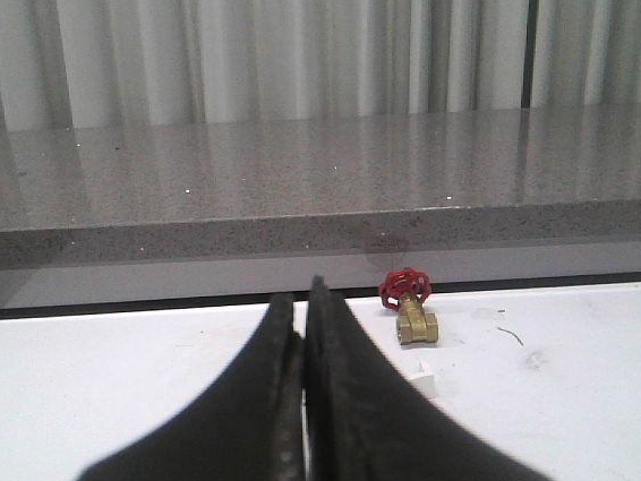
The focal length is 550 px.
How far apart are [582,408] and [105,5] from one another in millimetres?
1068

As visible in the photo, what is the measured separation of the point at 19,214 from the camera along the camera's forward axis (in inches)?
23.47

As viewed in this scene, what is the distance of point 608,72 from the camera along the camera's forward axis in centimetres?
117.6

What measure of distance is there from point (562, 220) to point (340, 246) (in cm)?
22.6

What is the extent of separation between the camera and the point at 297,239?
0.569m

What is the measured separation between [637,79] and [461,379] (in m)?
1.015

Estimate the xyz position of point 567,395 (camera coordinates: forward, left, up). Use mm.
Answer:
(435, -187, -117)

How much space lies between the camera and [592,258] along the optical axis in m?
0.602

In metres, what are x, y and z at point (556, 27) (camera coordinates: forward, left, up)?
(1.133, -0.484, 0.437)

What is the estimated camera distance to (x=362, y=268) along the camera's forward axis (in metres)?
0.587

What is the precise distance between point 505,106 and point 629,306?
0.714 metres

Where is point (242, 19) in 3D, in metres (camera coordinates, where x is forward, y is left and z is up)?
(1.098, 0.157, 0.446)

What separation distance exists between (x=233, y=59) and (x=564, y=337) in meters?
0.850

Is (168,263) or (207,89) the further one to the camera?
(207,89)

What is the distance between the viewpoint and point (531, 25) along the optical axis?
1127 mm

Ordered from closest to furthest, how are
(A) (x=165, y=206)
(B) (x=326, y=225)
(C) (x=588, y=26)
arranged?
(B) (x=326, y=225), (A) (x=165, y=206), (C) (x=588, y=26)

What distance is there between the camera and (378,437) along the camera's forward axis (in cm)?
6.9

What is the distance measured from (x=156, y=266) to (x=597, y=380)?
413mm

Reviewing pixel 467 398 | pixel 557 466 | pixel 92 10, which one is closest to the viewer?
pixel 557 466

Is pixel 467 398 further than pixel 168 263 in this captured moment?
No

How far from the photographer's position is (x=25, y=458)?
0.389m

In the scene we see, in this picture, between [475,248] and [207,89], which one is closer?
[475,248]

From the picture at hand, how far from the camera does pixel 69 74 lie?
1076 millimetres
